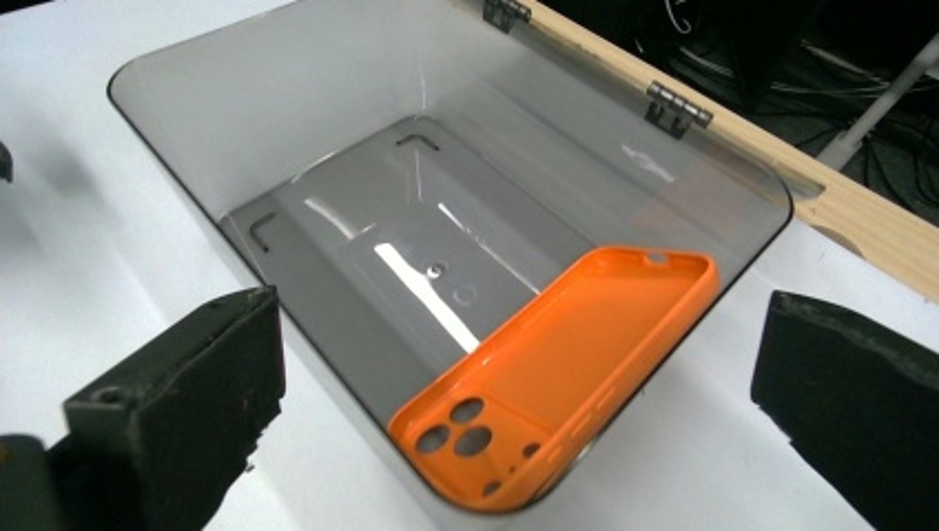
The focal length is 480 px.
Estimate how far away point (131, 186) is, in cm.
29.1
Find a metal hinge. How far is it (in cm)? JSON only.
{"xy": [674, 113], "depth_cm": 20.4}
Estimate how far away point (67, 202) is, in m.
0.283
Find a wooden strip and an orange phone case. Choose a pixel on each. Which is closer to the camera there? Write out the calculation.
Wooden strip: at (849, 213), depth ≈ 33.7 cm
Orange phone case: at (499, 423), depth ≈ 20.0 cm
Compare the depths: 20.0 < 33.7
Closer to the camera: orange phone case
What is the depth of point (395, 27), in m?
0.285
